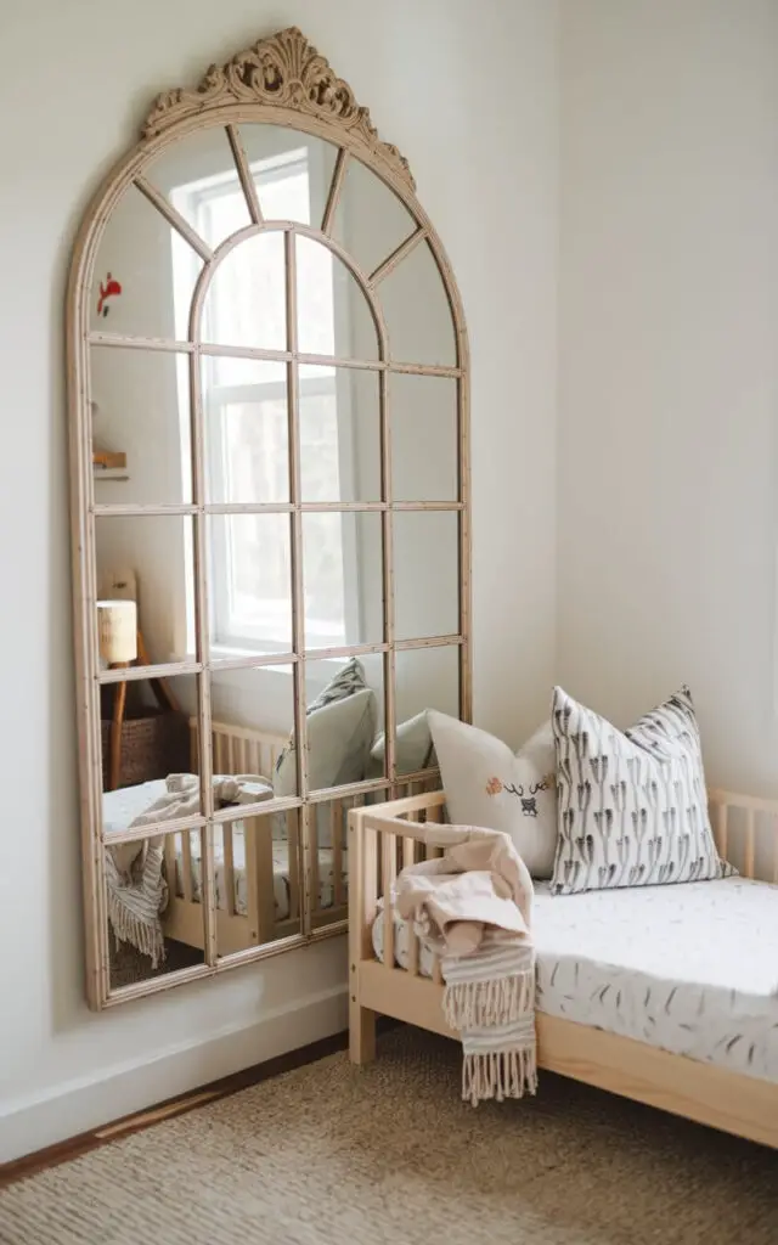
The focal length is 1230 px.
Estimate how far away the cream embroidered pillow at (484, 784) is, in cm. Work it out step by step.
Edges: (547, 724), (547, 879)
True size ~ 35.6 cm
Size in the image = 879 - 724 = 155 px
Depth = focal length * true size / size in the image = 1230 * 35.6 / 155 = 282.5 cm
